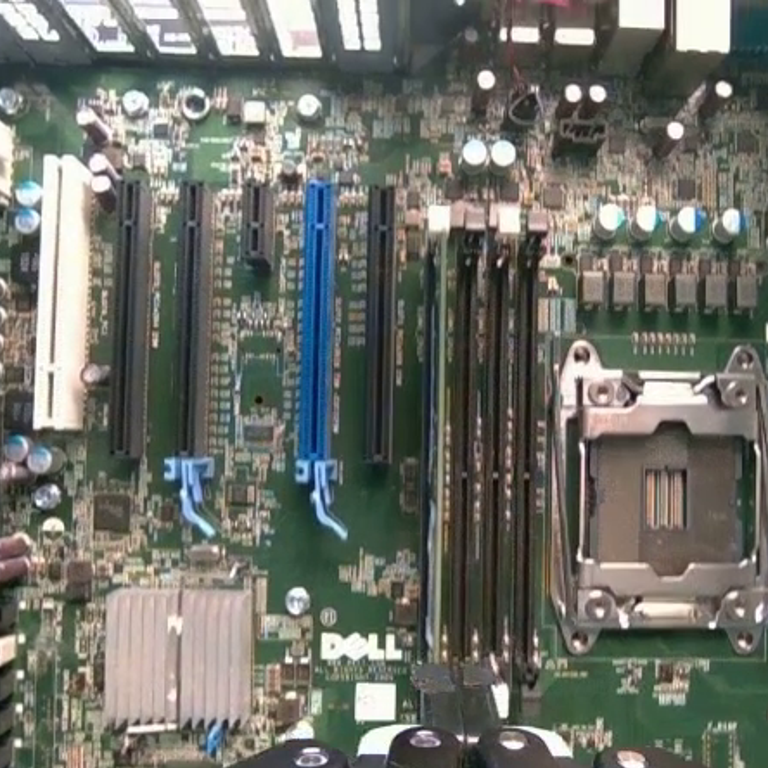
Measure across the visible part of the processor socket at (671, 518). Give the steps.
Actual size ≈ 8.5 cm
Edge pixels: (670, 628), (673, 372)
Size in pixels = sqrt((673 - 670)^2 + (628 - 372)^2) = 256 px
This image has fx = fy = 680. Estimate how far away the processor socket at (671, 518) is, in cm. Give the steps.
Depth = focal length * actual size / size in pixels = 680 * 8.5 / 256 = 22.6 cm
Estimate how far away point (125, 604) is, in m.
0.215
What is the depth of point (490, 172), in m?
0.233
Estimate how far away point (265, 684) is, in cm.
22.5
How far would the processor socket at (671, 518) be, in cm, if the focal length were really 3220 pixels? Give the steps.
Depth = focal length * actual size / size in pixels = 3220 * 8.5 / 256 = 106.9 cm
